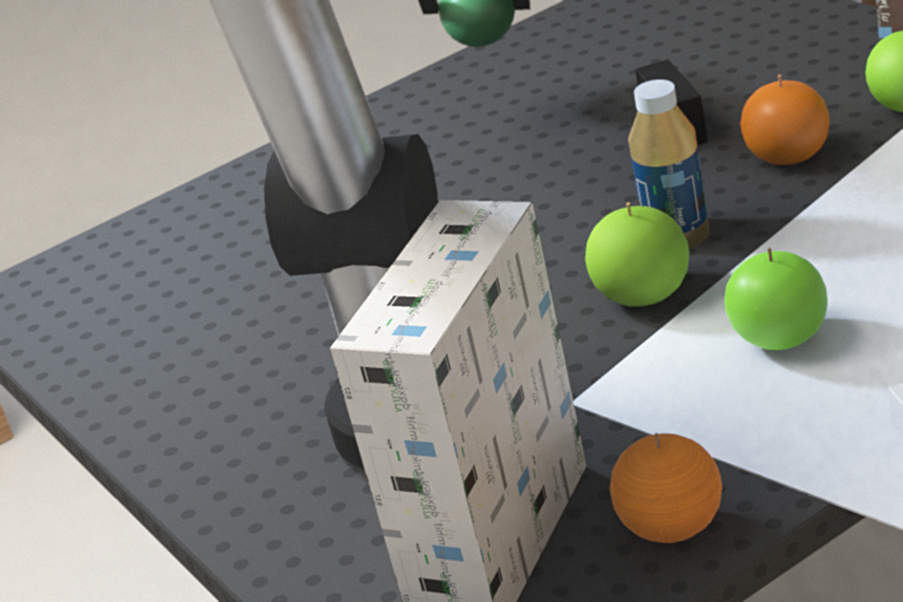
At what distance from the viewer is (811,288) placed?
4.040 feet

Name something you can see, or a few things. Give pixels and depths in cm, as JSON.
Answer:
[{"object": "box", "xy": [464, 404], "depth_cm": 102.0}]

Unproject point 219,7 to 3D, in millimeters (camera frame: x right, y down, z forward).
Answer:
(-131, -166, 1030)

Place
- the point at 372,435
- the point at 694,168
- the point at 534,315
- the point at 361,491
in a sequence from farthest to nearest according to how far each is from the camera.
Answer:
the point at 694,168 → the point at 361,491 → the point at 534,315 → the point at 372,435

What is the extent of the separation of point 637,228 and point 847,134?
285 millimetres

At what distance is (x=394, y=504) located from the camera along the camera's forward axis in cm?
105.5

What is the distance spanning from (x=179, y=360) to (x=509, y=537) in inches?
16.63

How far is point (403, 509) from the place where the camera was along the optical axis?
105.4 centimetres

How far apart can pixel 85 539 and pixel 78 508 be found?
71mm

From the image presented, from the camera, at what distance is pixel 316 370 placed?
1366 millimetres

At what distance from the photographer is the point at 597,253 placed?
1.322m

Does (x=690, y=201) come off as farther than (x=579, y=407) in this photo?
Yes

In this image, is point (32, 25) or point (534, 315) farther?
point (32, 25)

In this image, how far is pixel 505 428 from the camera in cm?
107.5

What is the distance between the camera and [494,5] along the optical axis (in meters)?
1.549

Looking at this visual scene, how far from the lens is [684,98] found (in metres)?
1.518

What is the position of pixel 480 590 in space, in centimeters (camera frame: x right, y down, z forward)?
(1.7, 17.0, 106.8)

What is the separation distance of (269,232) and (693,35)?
695 mm
